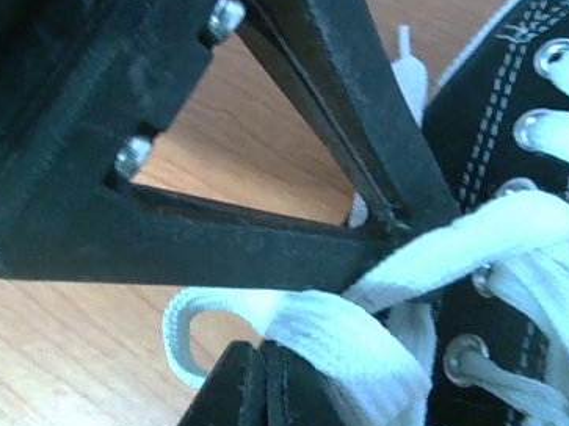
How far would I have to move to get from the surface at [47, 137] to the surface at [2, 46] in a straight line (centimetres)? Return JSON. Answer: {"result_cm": 1.1}
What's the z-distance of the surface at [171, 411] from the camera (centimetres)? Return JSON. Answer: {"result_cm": 16.3}
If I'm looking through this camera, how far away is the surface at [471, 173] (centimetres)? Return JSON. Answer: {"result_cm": 13.2}
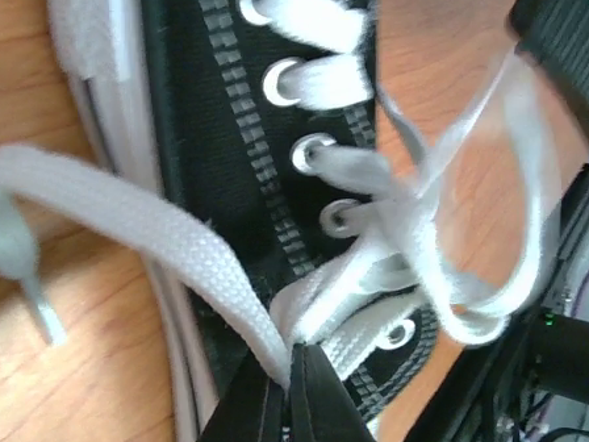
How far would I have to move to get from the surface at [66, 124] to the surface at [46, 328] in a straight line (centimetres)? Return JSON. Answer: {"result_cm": 4.4}
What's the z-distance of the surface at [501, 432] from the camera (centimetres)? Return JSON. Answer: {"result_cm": 38.0}
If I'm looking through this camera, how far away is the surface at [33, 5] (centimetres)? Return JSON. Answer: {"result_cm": 9.7}
